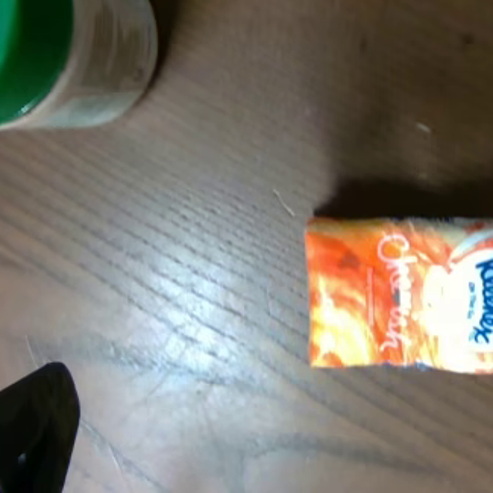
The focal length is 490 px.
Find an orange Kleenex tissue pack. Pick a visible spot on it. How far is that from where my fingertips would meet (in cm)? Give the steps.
Where the fingertips would meet: at (311, 398), depth: about 9.5 cm
Orange Kleenex tissue pack: at (413, 275), depth: about 16.7 cm
Forward = object depth - fingertip depth = 16.7 - 9.5 = 7.2 cm
Right of the fingertips: about 3.4 cm
Down from the fingertips: about -1.5 cm
Total distance = sqrt(forward^2 + right^2 + down^2) = sqrt(7.2^2 + 3.4^2 + (-1.5)^2) = 8.1 cm
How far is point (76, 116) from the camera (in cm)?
16.1
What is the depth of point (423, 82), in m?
0.18
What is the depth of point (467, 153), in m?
0.19
